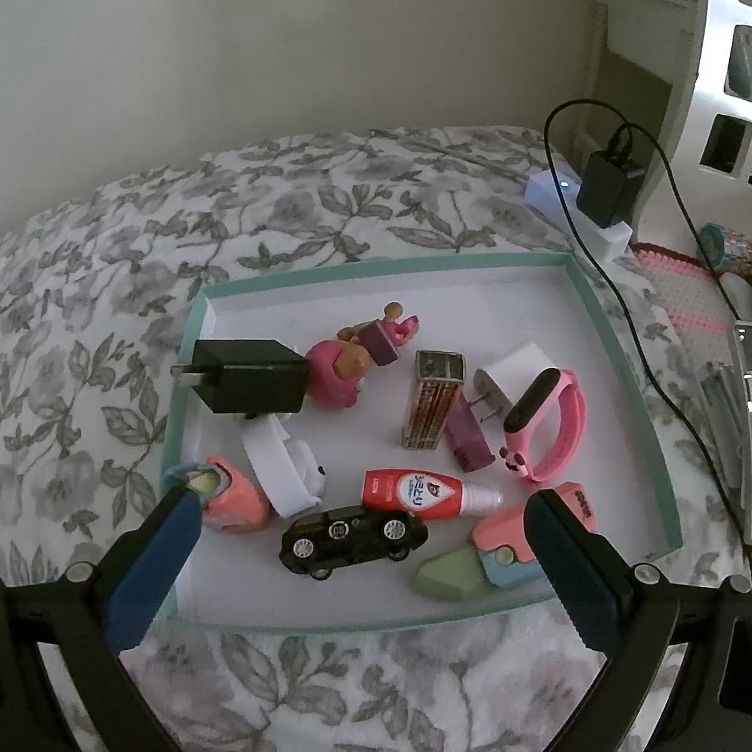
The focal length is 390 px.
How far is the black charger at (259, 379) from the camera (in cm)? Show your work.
True span ~ 6.6 cm
Endpoints: (177, 379), (309, 379)
Span in pixels = 309 - 177 = 132 px
Depth = focal length * true span / span in pixels = 390 * 6.6 / 132 = 19.5 cm
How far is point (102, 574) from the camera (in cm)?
6.1
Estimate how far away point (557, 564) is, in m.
0.080
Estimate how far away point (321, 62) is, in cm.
40.5
